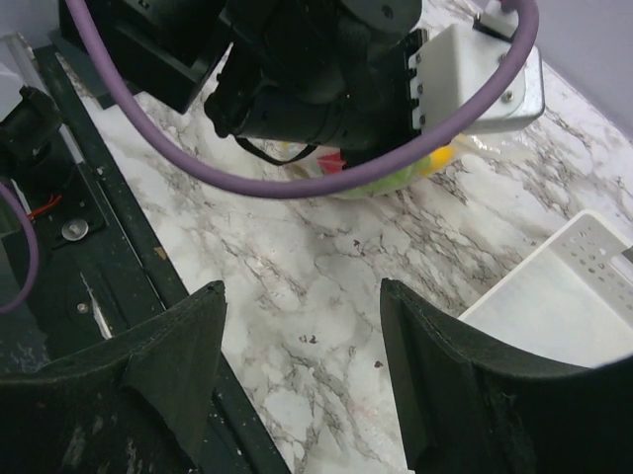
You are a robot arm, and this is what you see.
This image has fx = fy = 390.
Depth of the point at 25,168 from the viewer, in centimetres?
approx. 42.8 centimetres
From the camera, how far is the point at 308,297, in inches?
approx. 18.4 inches
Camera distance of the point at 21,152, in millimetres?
approx. 394 millimetres
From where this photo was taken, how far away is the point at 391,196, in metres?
approx. 0.538 metres
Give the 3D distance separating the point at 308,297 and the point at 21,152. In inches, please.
approx. 13.5 inches
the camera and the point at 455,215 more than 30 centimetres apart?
yep
